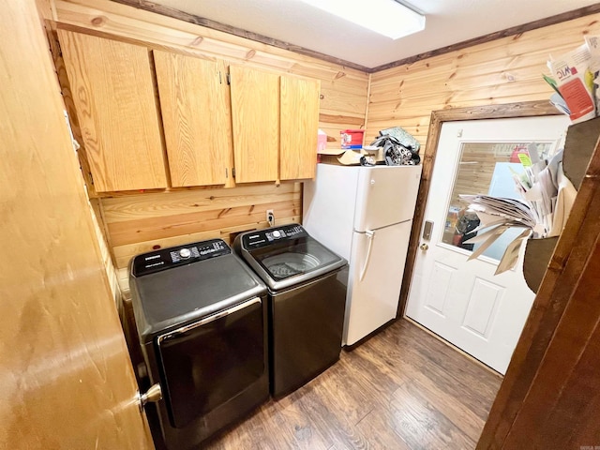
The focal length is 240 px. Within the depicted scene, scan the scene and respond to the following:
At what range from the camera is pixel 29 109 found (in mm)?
353

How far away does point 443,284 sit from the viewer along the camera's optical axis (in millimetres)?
2062

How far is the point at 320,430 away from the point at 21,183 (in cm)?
182

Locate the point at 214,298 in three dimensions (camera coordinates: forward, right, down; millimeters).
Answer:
(1203, -430, 369)

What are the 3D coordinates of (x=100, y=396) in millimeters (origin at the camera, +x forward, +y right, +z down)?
(441, -366, 314)

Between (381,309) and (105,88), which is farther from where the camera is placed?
(381,309)

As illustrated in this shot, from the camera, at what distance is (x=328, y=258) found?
5.65 ft

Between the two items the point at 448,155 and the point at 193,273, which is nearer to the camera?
the point at 193,273

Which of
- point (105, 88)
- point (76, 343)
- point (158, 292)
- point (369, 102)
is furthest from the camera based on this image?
point (369, 102)

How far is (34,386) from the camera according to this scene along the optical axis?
253 millimetres

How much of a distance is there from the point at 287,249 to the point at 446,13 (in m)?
1.71

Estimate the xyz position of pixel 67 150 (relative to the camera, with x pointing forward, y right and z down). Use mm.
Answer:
(529, -514, -164)

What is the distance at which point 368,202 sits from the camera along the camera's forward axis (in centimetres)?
162

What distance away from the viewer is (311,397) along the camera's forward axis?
5.47ft

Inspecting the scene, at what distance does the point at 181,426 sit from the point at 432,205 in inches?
88.5

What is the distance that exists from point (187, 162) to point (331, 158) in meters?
1.05

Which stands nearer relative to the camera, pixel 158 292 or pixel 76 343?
pixel 76 343

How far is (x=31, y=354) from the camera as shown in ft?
0.84

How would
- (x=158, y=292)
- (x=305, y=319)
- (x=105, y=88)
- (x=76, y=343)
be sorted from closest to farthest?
(x=76, y=343) → (x=105, y=88) → (x=158, y=292) → (x=305, y=319)

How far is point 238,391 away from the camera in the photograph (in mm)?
1384

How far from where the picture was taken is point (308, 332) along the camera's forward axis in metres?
1.59

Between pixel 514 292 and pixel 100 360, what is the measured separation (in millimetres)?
2256

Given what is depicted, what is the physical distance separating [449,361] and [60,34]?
9.84 ft
